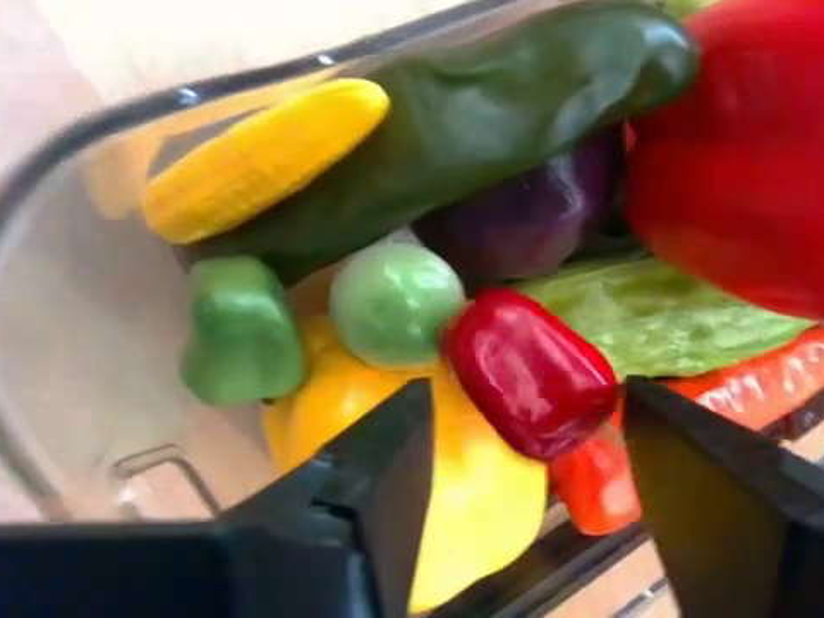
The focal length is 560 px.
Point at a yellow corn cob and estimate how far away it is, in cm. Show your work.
Location: (261, 155)
Edges: (244, 119), (289, 196)
Size in the image = sqrt((289 - 244)^2 + (196 - 119)^2) = 89 px
Physical size: about 1.7 cm
Distance from the camera = focal length * physical size / size in the image = 560 * 1.7 / 89 = 10.7 cm
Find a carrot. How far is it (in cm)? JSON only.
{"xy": [785, 371], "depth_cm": 19.0}
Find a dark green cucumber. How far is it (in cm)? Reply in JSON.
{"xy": [460, 119], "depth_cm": 10.2}
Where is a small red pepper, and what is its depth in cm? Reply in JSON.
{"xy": [526, 371], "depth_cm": 11.3}
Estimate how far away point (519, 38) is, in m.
0.103
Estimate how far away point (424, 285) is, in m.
0.121
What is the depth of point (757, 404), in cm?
18.7
